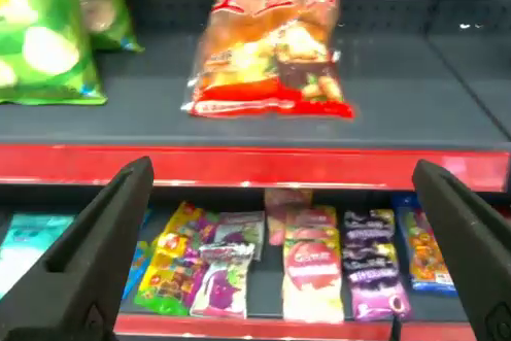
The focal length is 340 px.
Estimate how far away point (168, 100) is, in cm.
39.0
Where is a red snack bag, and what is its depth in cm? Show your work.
Location: (266, 62)
Edge pixels: (197, 55), (333, 56)
Apparent size = sqrt((333 - 197)^2 + (56 - 55)^2) = 136 px
Real size ≈ 14.9 cm
Depth = focal length * real size / apparent size = 340 * 14.9 / 136 = 37.2 cm
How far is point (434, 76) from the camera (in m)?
0.433
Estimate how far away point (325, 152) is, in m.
0.322
